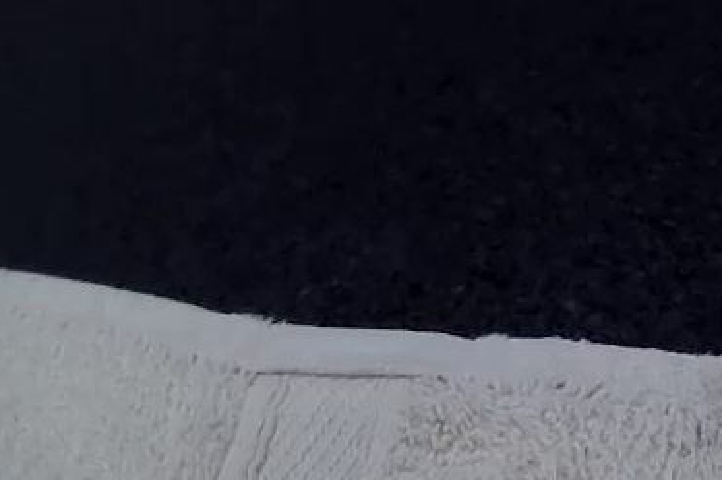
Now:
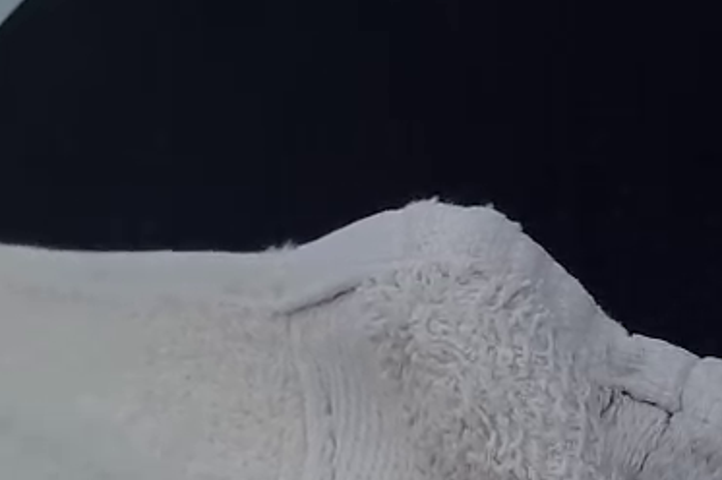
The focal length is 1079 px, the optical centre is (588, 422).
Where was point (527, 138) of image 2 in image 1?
out of view
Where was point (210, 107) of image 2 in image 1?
out of view
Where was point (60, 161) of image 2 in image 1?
out of view
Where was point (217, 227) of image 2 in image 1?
out of view
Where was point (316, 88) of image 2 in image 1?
out of view
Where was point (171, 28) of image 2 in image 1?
out of view
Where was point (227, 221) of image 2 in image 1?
out of view
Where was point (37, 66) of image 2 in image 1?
out of view
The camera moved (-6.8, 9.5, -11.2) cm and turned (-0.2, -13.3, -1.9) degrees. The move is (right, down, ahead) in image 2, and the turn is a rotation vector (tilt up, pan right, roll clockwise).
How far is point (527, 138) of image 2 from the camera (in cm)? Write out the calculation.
Match in image 1: out of view, so can't triangulate
Estimated depth ≈ 28.7 cm
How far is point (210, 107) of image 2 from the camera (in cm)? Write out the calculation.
Match in image 1: out of view, so can't triangulate
Estimated depth ≈ 37.5 cm
